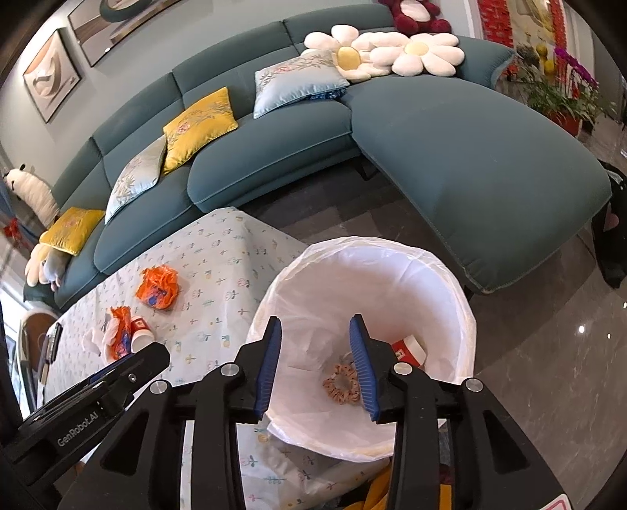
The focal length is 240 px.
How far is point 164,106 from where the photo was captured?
1024mm

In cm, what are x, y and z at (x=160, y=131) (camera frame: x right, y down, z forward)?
(-90.3, -77.3, 105.5)

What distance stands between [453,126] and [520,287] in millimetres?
563

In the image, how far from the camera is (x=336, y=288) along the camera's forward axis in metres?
0.359

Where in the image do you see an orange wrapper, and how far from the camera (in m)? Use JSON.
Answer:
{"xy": [158, 289], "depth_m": 0.410}

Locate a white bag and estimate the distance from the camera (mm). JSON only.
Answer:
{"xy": [392, 275], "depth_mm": 323}

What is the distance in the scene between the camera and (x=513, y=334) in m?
0.536

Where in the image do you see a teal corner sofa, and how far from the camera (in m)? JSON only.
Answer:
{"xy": [470, 157], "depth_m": 0.432}

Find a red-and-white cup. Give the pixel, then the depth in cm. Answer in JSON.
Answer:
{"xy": [141, 337], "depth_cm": 30.9}

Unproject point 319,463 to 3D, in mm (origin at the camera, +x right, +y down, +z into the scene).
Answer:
(6, 259, 237)

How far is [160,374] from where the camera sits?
30.3cm

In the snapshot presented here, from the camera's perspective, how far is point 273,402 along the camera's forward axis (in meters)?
0.225

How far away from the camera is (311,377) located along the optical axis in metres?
0.358

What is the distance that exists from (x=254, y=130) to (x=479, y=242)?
0.870 meters

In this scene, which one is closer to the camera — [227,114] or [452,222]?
[452,222]

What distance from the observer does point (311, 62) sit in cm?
82.4

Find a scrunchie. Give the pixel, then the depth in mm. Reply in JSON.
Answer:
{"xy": [342, 383], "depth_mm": 366}

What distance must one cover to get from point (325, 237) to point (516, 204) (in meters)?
0.722

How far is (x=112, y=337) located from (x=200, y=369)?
0.659 ft

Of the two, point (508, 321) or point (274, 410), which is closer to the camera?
point (274, 410)

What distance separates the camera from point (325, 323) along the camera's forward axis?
388 millimetres

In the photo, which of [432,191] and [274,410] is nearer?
[274,410]
